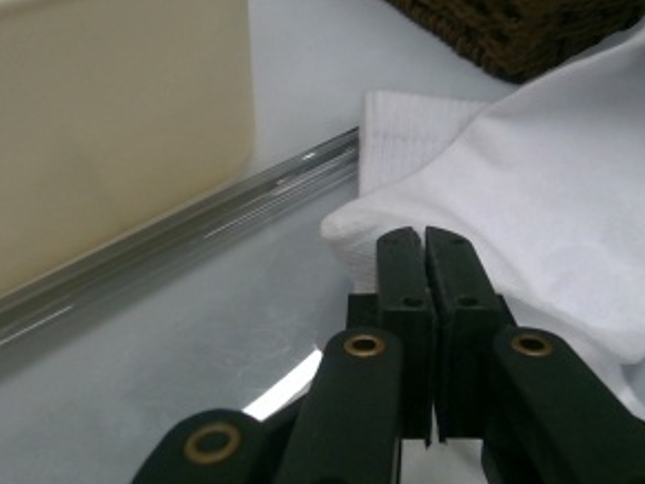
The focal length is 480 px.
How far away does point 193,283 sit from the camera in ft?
0.484

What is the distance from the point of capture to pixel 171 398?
0.129m

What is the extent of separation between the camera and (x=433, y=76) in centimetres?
20.1

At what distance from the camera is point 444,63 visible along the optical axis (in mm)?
206

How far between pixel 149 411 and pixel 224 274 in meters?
0.043

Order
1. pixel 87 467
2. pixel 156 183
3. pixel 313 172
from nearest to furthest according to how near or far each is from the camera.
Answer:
pixel 87 467, pixel 156 183, pixel 313 172

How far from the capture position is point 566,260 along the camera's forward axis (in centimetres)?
13.2

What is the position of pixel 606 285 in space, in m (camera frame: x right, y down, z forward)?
(0.080, 0.012, 0.128)

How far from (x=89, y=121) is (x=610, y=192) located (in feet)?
0.478

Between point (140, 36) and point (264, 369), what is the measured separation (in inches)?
3.38

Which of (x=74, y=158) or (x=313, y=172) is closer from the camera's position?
(x=74, y=158)

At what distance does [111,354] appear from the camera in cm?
13.6

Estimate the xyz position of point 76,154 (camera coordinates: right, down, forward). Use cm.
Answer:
(-5.8, -2.1, 12.1)

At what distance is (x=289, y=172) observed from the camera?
0.170m

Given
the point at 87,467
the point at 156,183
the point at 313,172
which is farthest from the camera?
the point at 313,172

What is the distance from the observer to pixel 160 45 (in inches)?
4.48

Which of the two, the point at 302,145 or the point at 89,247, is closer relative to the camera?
the point at 89,247

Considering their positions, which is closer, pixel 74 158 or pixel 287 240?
pixel 74 158

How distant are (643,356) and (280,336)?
100 mm

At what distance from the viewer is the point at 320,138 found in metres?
0.181

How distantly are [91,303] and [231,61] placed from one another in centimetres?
7.9

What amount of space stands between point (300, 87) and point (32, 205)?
0.110 meters

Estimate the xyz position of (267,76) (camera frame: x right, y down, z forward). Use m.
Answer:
(-0.022, -0.068, 0.202)
